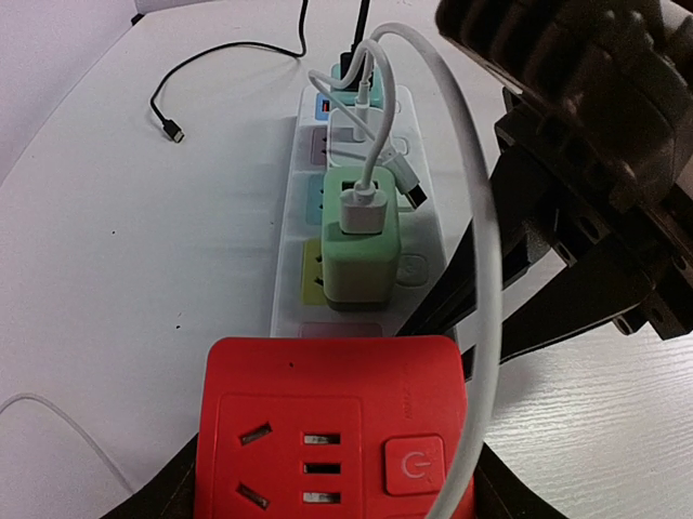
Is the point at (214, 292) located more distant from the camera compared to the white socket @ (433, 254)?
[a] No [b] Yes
b
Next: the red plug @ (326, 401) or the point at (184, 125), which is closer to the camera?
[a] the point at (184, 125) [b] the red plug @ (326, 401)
b
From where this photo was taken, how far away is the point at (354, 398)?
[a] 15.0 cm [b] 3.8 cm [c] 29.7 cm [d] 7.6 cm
d
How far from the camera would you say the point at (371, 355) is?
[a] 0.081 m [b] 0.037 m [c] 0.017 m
a
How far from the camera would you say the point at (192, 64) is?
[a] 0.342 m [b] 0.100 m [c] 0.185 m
a
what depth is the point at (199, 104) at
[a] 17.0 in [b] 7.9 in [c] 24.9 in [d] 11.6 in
d
